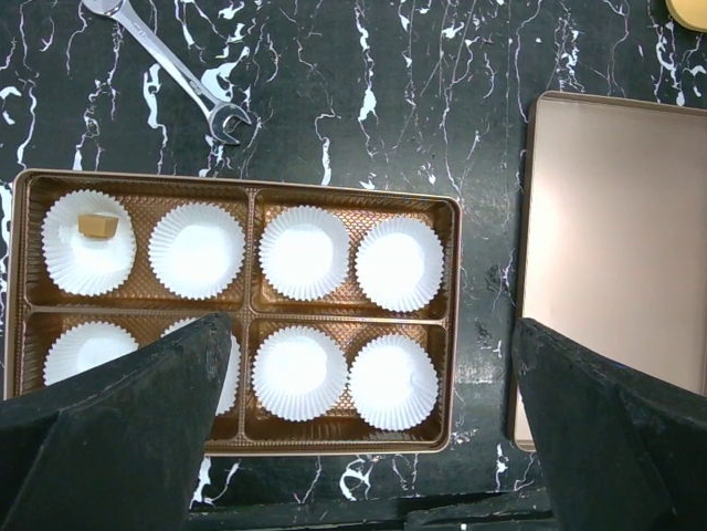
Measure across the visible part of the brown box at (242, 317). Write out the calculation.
Actual size ≈ 32.2 cm
Edges: (8, 305), (455, 329)
Size in the image = √((455 - 8)² + (329 - 305)²) = 448 px
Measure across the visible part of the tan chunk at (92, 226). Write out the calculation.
Actual size ≈ 2.7 cm
Edges: (78, 226), (116, 226)
Size in the image = 116 - 78 = 38 px
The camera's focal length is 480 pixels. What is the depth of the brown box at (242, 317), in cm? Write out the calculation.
Distance from the camera = focal length · actual size / size in the image = 480 · 32.2 / 448 = 34.5 cm
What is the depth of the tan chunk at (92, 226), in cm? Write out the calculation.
Distance from the camera = focal length · actual size / size in the image = 480 · 2.7 / 38 = 34.1 cm
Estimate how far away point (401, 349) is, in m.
0.387
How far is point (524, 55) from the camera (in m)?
0.430
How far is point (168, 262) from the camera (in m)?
0.364
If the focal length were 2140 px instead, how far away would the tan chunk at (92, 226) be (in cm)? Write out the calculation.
Distance from the camera = focal length · actual size / size in the image = 2140 · 2.7 / 38 = 152.1 cm
